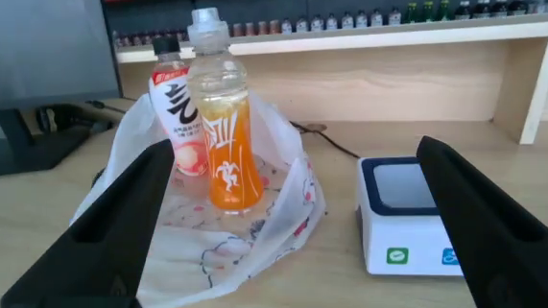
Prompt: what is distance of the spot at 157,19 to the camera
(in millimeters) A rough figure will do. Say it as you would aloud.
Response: Two thousand ninety-six millimetres

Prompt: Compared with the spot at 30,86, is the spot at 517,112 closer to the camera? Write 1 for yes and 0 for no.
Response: 1

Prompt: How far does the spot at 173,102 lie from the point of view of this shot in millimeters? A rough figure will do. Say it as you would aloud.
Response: Three hundred eighty-six millimetres

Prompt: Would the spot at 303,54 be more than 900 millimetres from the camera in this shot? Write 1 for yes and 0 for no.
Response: 0

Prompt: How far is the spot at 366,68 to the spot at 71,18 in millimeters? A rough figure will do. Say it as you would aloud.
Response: Five hundred fifty-six millimetres

